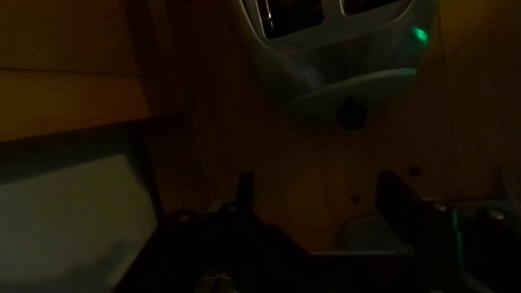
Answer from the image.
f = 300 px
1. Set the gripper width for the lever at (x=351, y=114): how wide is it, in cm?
2.1 centimetres.
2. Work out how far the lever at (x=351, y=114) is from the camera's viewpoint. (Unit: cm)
21.5 centimetres.
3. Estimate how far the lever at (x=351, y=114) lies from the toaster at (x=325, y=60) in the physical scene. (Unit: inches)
1.9 inches.
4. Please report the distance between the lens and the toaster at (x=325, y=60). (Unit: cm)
18.7 centimetres.
